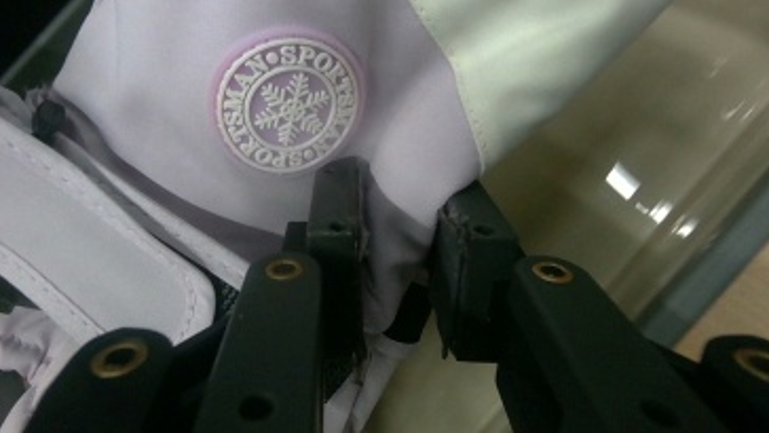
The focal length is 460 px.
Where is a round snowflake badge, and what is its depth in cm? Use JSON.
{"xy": [288, 98], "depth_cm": 8.4}
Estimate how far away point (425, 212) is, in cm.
8.9
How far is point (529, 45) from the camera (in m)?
0.080
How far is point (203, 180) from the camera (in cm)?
8.8
